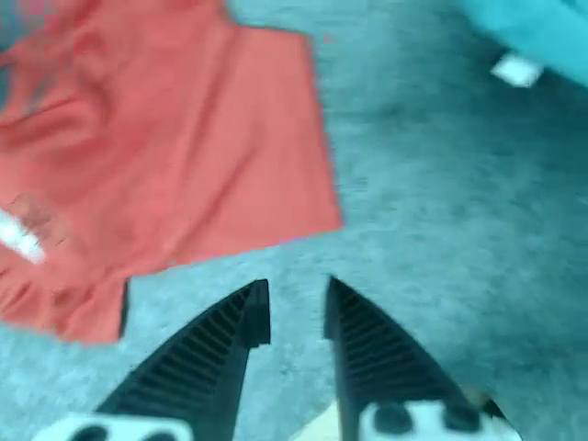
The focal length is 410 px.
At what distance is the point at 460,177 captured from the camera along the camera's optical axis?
0.221 metres

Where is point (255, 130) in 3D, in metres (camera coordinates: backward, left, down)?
(-0.221, 0.019, -0.048)

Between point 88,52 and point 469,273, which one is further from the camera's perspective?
point 469,273

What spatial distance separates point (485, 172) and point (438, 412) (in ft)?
0.567

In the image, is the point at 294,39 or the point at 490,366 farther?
the point at 490,366

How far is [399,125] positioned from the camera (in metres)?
0.218

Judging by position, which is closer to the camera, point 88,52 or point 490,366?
point 88,52

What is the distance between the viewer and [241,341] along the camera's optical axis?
0.110 metres

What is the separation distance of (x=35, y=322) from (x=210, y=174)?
140 mm

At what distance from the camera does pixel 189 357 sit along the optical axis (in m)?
0.097

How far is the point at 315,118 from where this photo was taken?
0.218 m

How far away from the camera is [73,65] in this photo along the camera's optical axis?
0.685 ft

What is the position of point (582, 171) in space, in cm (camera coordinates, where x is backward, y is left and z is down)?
(-21.4, -15.0, -2.6)

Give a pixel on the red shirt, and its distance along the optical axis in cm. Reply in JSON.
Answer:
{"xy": [165, 139], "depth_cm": 22.0}

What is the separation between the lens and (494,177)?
8.63 inches

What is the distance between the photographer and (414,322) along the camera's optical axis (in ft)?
0.781

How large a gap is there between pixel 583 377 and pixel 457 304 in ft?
0.280
